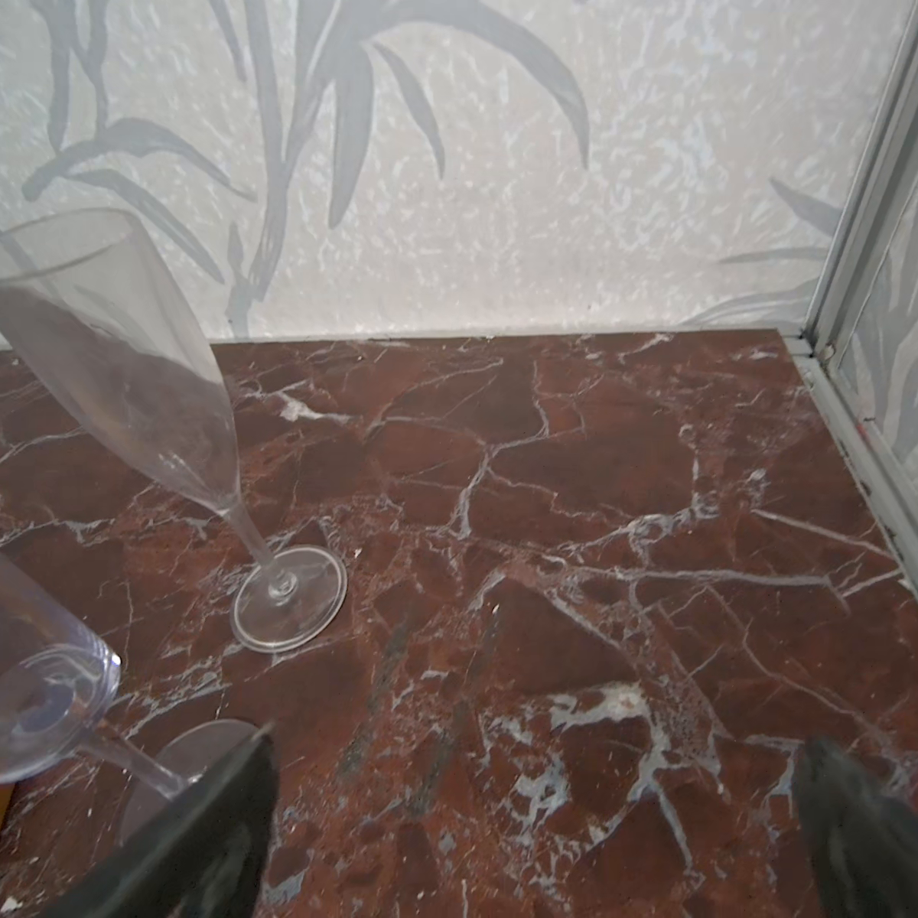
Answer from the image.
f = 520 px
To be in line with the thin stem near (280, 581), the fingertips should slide 14.8cm left.
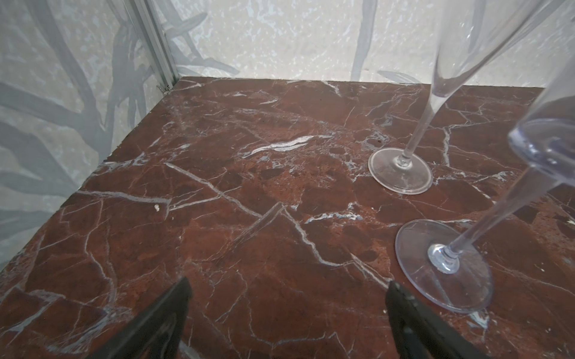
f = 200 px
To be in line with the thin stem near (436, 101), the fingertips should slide 13.1cm right.
